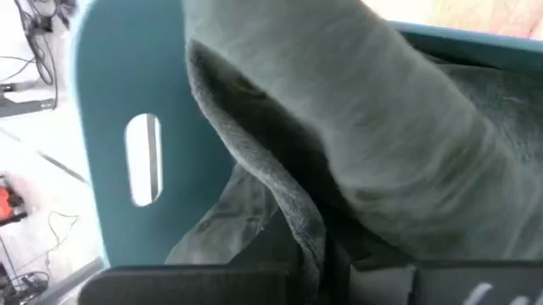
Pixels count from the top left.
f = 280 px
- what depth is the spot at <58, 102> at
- It's roughly 2068 millimetres from the lens.
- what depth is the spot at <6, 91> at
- It's roughly 2107 millimetres from the lens.
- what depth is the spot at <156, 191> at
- It's roughly 178 millimetres from the lens.
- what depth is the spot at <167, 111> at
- It's roughly 160 millimetres from the lens.
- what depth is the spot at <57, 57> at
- It's roughly 1881 millimetres from the lens.
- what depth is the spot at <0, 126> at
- It's roughly 2651 millimetres from the lens.
